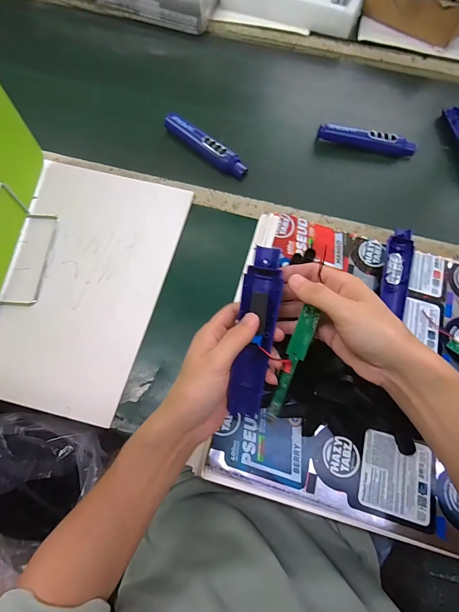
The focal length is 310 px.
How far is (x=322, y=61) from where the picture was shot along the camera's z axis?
0.660 meters

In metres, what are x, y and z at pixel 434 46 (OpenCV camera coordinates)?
(0.419, -0.530, 0.643)

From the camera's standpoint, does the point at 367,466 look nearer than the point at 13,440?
Yes

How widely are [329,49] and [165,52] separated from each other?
34.8 cm

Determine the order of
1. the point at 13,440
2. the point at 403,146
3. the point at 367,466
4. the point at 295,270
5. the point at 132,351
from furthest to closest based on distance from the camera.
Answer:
the point at 13,440 → the point at 403,146 → the point at 132,351 → the point at 367,466 → the point at 295,270

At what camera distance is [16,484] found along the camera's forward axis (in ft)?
2.386

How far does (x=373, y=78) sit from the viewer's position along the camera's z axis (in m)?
0.664

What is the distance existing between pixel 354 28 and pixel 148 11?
1.431ft

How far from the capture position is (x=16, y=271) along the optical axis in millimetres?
453

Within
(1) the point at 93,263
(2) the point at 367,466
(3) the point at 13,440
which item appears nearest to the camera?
(2) the point at 367,466

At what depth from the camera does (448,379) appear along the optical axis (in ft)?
0.833

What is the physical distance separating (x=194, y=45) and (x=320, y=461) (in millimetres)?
821

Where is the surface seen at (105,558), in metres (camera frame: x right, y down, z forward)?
(-0.108, 0.219, 0.273)

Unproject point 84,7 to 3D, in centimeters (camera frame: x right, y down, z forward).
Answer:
(-31.8, -65.5, 69.2)

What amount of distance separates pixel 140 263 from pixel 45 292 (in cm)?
13.9

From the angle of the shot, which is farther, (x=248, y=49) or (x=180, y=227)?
(x=248, y=49)

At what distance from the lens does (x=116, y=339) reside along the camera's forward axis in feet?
1.402

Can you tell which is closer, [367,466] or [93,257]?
[367,466]

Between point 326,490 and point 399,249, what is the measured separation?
339 millimetres

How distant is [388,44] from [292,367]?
0.752 m

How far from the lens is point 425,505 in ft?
1.157

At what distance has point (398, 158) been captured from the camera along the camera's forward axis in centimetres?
57.3

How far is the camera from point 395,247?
0.462 m
